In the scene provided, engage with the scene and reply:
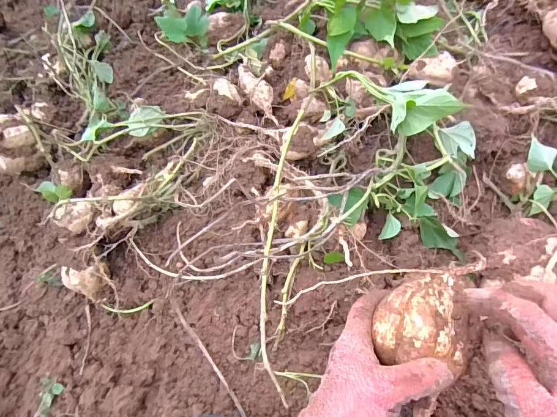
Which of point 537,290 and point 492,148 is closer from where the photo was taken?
point 537,290

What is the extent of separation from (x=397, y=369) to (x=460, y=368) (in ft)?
0.20

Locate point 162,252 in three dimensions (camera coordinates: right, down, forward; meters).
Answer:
(-0.184, 0.070, 0.585)

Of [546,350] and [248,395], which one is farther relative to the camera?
[248,395]

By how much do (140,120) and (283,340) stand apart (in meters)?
0.43

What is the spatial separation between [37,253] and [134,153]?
26.7 cm

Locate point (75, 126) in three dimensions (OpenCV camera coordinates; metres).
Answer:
(-0.405, -0.163, 0.735)

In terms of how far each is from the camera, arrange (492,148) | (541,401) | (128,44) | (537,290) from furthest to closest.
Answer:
(128,44) → (492,148) → (537,290) → (541,401)

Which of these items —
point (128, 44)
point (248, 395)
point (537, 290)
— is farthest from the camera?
point (128, 44)

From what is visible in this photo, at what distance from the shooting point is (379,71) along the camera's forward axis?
0.56 m

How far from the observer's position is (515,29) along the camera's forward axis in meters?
0.65

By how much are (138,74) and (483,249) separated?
28.16 inches

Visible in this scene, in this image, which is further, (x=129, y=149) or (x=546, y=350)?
(x=129, y=149)

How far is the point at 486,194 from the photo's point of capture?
1.846ft

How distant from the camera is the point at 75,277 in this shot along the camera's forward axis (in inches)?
22.01

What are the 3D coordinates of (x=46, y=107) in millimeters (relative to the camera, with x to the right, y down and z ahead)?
(-448, -194, 711)

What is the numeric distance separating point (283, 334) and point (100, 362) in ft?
0.97

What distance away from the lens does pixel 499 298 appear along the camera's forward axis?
0.833 feet

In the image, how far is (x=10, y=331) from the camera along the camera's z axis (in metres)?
0.63

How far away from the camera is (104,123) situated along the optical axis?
25.38 inches

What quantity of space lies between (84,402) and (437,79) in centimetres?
72.4

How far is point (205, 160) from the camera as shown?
2.124ft

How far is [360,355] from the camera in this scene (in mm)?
296
